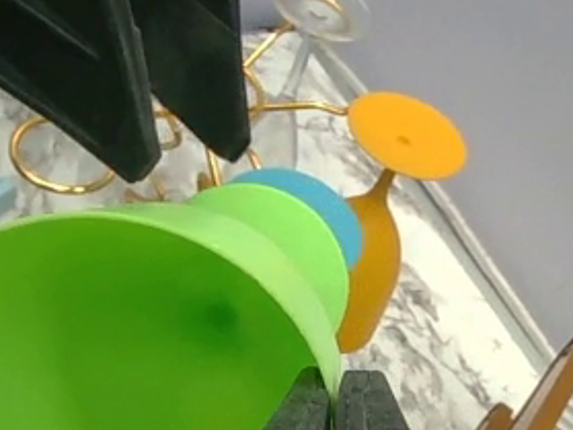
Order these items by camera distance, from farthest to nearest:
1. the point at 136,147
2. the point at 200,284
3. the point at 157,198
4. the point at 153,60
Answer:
1. the point at 157,198
2. the point at 153,60
3. the point at 136,147
4. the point at 200,284

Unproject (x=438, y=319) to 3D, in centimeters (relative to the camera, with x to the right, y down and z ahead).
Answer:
(15.3, 10.6, 80.1)

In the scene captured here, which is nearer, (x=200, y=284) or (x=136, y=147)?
(x=200, y=284)

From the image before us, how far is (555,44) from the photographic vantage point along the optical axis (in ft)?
2.491

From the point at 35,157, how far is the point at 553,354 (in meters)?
0.552

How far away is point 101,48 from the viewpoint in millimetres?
247

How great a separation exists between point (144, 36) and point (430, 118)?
0.223 meters

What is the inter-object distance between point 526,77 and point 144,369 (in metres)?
0.690

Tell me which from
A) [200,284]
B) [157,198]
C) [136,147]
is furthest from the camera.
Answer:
[157,198]

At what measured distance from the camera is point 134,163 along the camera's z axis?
0.251 meters

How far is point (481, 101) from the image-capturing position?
2.815 ft

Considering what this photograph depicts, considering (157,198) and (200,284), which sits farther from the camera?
(157,198)

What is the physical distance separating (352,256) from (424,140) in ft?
0.375

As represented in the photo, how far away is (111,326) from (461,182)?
769 mm

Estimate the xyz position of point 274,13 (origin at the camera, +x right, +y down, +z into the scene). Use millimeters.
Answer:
(-13, -257, 1075)

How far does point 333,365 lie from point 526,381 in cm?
69.3

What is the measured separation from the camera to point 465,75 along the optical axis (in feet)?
2.860

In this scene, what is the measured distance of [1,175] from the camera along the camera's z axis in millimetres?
774

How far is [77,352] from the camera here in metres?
0.177

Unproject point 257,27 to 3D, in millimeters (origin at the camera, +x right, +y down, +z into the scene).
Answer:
(-34, -240, 1082)

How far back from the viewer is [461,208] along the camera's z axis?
917 mm

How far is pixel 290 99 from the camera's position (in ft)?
3.019
